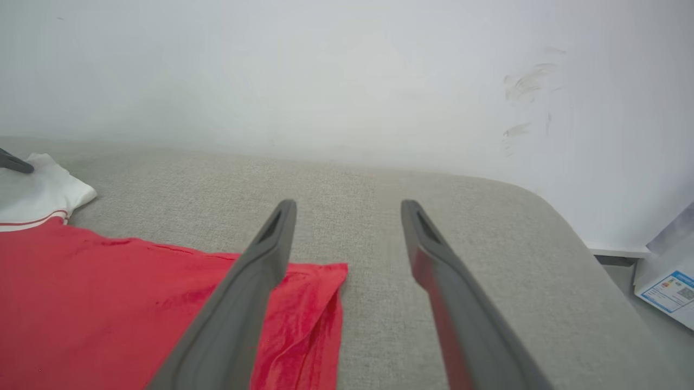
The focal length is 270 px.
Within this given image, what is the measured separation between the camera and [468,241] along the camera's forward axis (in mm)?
290

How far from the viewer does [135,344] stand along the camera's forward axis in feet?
0.59

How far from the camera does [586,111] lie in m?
0.47

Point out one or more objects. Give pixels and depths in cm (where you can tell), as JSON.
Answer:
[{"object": "white wall", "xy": [325, 71], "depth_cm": 46.8}, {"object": "garment", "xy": [108, 303], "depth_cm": 19.8}, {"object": "label", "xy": [669, 281]}]

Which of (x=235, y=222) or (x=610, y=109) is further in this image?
(x=610, y=109)

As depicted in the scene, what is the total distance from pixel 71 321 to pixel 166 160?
246 mm

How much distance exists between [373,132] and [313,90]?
140 mm

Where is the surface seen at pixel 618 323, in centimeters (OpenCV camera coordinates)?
(25.6, 12.5, 23.1)

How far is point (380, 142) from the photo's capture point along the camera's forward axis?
53.9 centimetres

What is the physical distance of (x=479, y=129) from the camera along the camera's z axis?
510 millimetres

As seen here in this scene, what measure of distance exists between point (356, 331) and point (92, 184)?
0.36 m

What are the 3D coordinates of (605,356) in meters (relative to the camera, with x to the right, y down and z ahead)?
(0.217, 0.139, 0.205)

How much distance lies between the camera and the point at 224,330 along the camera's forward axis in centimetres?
6.0

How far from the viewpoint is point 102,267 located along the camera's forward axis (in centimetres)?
22.2

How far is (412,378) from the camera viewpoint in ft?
0.59

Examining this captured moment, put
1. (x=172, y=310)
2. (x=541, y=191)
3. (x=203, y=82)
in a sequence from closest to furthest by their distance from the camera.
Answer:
(x=172, y=310)
(x=203, y=82)
(x=541, y=191)

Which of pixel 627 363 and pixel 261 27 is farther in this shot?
pixel 261 27

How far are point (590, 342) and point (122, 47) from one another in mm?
773
